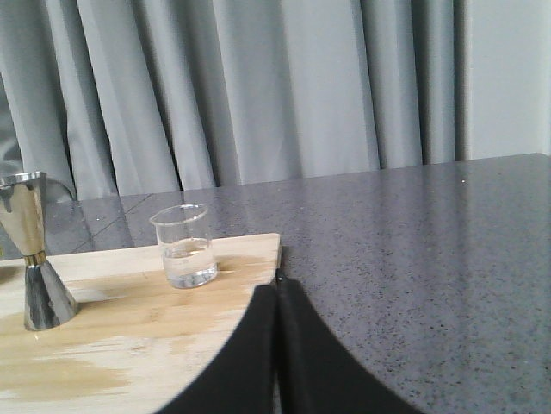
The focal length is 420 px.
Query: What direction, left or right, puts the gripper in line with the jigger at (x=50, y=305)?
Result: I'm going with left.
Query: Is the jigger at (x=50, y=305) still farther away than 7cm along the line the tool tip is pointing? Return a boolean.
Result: true
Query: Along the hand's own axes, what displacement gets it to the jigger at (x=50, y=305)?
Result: The gripper should go 17.3cm left, 12.1cm down and 18.0cm forward.
